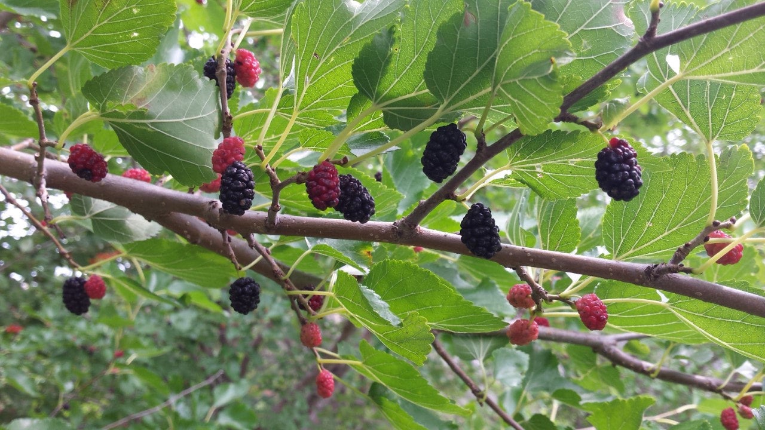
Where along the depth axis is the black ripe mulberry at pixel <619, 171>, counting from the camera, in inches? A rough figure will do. Approximately 8 in.
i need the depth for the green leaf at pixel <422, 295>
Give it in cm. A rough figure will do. Approximately 24 cm.
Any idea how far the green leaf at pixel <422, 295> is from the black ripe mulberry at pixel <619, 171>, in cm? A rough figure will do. Approximately 9 cm.
